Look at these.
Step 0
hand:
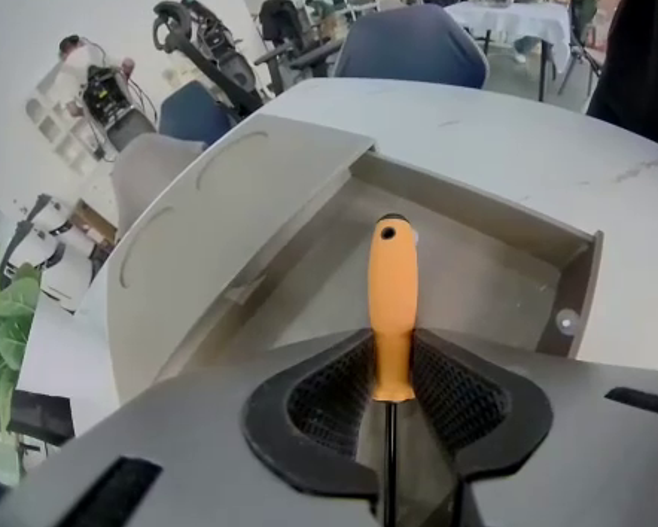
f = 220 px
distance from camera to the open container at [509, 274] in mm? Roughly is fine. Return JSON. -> {"estimate_mm": 102}
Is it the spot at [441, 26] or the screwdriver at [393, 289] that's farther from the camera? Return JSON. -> {"estimate": "spot at [441, 26]"}
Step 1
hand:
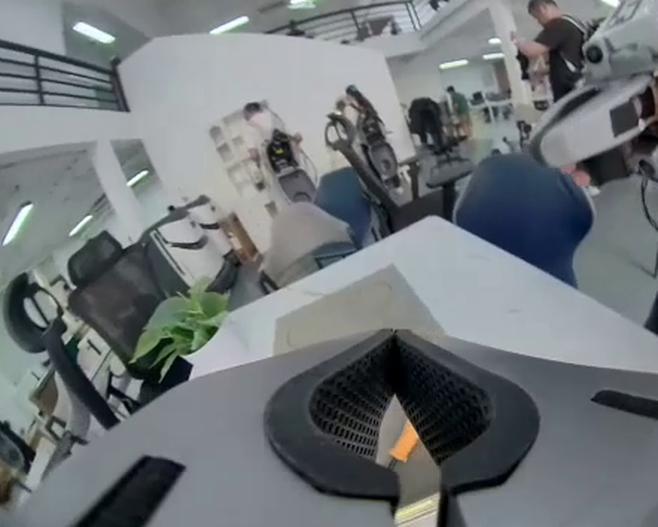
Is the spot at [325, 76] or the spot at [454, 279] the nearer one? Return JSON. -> {"estimate": "spot at [454, 279]"}
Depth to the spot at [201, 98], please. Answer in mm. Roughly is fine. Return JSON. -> {"estimate_mm": 2525}
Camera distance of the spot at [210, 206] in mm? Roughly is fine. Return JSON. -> {"estimate_mm": 3015}
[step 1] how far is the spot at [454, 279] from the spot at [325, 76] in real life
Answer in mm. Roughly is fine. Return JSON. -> {"estimate_mm": 3414}
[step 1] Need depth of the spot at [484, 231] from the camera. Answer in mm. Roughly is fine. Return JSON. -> {"estimate_mm": 588}
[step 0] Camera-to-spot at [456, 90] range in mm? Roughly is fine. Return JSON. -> {"estimate_mm": 198}
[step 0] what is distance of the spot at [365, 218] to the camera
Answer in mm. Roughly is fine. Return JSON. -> {"estimate_mm": 159}
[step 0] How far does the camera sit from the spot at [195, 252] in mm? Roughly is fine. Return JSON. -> {"estimate_mm": 152}
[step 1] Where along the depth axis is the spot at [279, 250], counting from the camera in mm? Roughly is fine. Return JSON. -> {"estimate_mm": 1220}
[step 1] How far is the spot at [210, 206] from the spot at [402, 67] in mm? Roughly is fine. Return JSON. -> {"estimate_mm": 4659}
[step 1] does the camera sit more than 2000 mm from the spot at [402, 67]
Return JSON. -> {"estimate": true}
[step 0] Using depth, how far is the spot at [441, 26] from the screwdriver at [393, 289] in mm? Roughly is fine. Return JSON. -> {"estimate_mm": 706}
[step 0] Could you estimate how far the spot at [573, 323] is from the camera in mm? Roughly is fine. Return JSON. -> {"estimate_mm": 57}
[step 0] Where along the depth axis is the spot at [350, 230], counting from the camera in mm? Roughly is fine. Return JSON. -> {"estimate_mm": 160}
